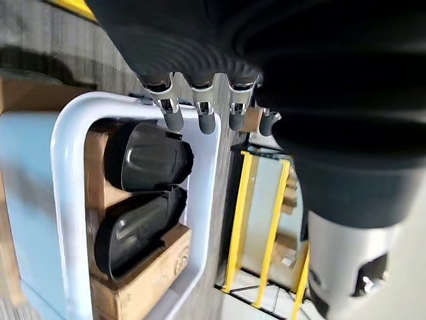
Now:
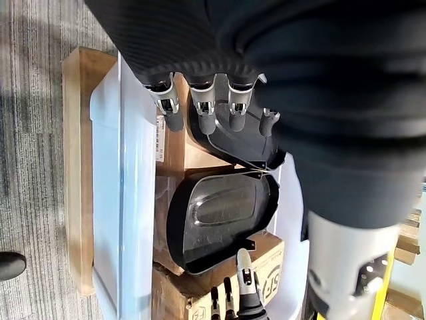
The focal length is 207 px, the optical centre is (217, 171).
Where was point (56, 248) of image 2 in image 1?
out of view
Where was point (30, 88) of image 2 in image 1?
out of view
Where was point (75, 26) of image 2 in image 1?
out of view
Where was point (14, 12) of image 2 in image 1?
out of view
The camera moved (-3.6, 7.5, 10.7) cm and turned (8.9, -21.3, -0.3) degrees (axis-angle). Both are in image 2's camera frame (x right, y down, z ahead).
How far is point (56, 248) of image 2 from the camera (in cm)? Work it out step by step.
Match in image 1: out of view, so can't triangulate
Depth ≈ 58.6 cm
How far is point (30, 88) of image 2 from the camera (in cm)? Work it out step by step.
Match in image 1: out of view, so can't triangulate
Depth ≈ 50.3 cm
